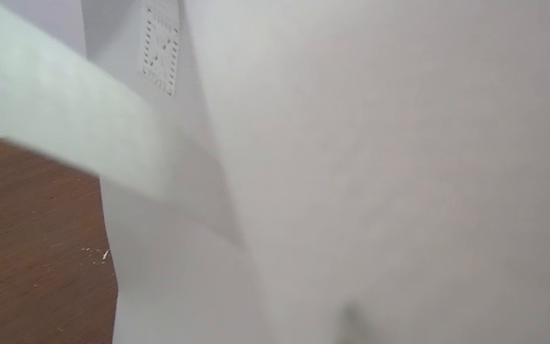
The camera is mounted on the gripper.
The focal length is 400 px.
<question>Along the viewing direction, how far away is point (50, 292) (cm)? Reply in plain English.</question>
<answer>In camera coordinates, point (50, 292) has a depth of 33.5 cm.</answer>
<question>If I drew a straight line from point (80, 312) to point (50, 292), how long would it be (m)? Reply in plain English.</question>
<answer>Taking depth into account, point (80, 312) and point (50, 292) are 0.030 m apart.</answer>
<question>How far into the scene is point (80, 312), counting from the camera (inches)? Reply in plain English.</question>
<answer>Seen from the camera, point (80, 312) lies at a depth of 12.7 in.</answer>
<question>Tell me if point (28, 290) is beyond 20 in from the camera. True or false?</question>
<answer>false</answer>
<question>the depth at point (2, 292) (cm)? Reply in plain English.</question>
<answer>In this image, the depth of point (2, 292) is roughly 33.5 cm.</answer>
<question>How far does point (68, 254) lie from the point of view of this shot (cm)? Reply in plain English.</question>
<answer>Measured from the camera, point (68, 254) is 36.3 cm away.</answer>
